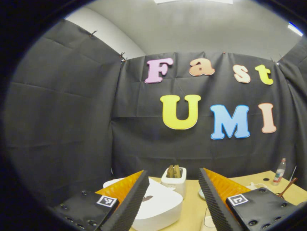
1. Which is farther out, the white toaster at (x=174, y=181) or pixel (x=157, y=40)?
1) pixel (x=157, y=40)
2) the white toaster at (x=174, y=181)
1) pixel (x=157, y=40)
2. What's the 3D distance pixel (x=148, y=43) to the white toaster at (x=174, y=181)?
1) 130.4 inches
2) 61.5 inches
1) 130.4 inches
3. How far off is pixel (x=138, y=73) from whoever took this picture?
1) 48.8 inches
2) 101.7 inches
1) 48.8 inches
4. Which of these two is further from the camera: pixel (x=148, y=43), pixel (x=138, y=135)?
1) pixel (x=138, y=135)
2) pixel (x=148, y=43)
2) pixel (x=148, y=43)
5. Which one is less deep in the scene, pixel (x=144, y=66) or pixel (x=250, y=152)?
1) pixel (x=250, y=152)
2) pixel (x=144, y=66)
1) pixel (x=250, y=152)
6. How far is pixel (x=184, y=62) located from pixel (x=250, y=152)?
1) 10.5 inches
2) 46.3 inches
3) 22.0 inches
2) 46.3 inches
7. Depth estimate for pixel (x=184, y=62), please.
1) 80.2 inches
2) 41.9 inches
2) 41.9 inches
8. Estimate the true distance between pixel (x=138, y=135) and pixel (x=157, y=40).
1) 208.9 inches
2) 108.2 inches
2) 108.2 inches
